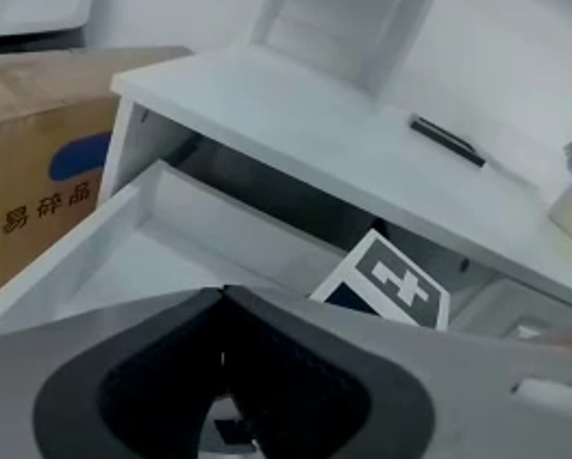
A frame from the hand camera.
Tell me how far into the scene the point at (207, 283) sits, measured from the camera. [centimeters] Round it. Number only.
39
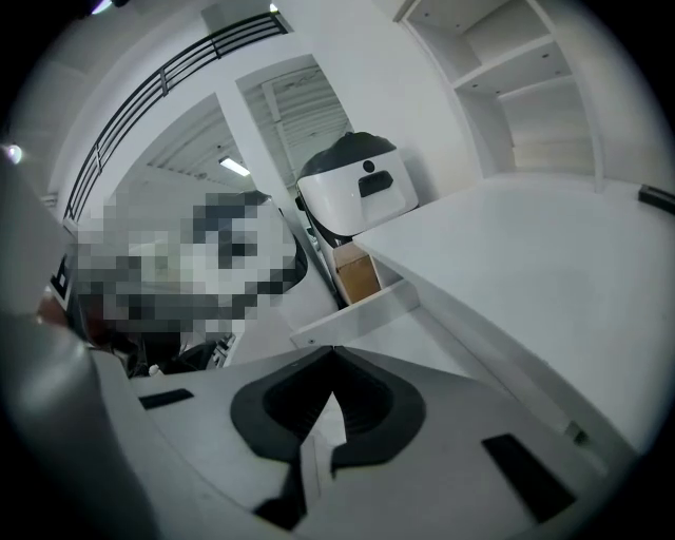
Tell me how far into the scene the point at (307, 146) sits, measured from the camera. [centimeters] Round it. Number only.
358
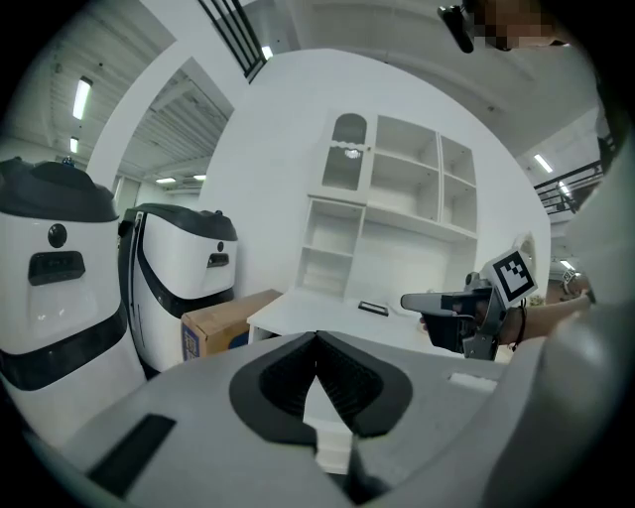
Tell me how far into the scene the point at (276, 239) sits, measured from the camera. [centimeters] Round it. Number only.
102
